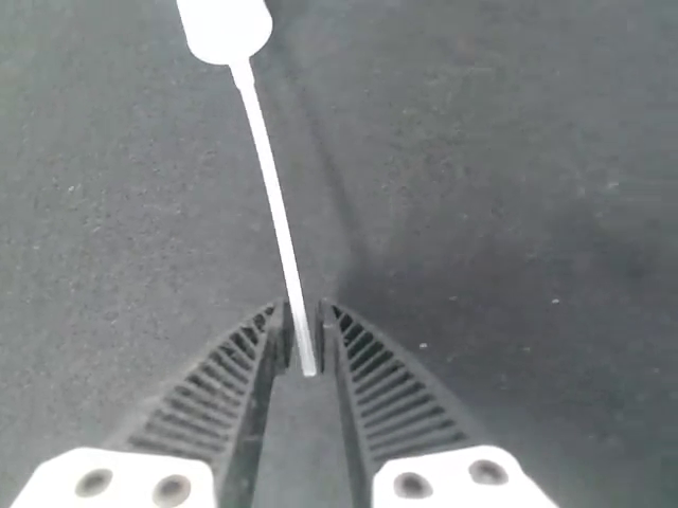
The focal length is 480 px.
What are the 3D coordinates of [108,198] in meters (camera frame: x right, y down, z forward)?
(-0.074, -0.016, 0.159)

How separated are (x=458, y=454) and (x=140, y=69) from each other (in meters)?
0.149

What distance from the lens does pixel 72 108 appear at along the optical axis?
16.7 centimetres

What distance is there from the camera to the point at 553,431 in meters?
0.114

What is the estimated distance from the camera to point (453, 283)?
124mm

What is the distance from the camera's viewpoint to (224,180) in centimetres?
14.6

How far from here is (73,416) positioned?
15.7 centimetres

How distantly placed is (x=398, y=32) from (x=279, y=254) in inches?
2.76

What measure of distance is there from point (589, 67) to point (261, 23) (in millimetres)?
87

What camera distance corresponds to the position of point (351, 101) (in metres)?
0.136

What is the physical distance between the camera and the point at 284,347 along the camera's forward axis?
11.9 centimetres

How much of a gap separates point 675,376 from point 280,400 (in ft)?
0.316

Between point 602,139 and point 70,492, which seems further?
point 602,139

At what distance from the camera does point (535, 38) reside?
12.2 centimetres

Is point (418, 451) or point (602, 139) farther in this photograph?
point (602, 139)

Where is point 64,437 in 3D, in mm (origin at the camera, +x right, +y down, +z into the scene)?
(-88, 62, 158)

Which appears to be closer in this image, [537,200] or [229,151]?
[537,200]
